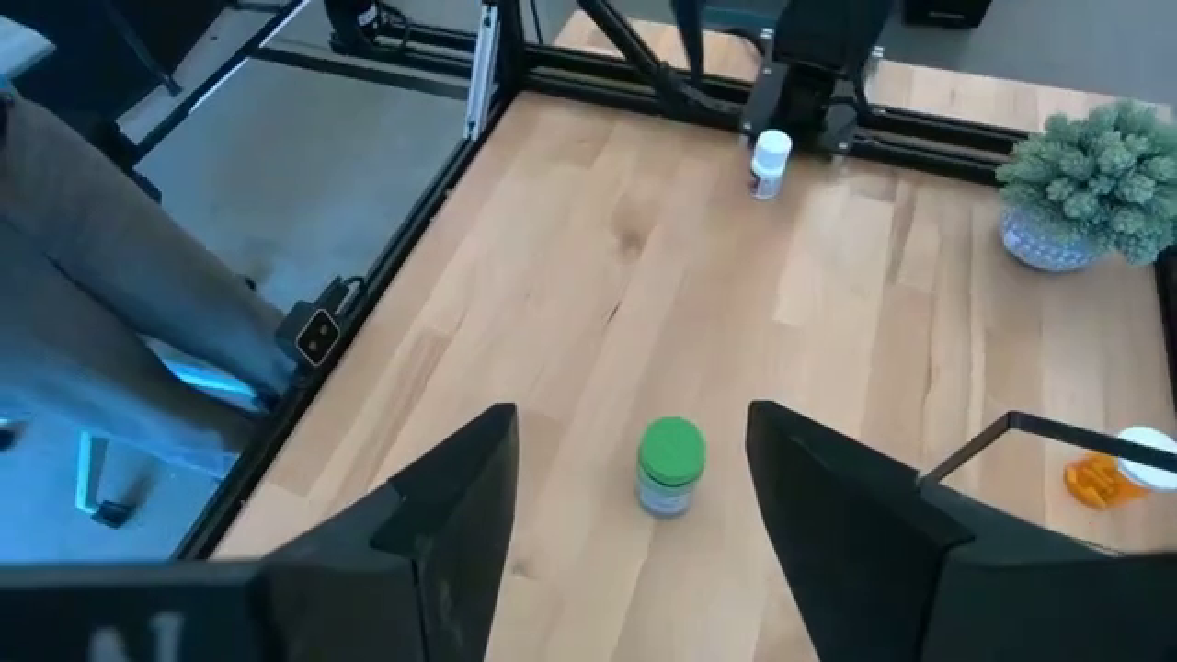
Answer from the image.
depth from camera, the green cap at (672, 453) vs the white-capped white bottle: closer
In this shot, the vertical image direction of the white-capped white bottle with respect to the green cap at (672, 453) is up.
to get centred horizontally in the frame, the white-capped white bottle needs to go left.
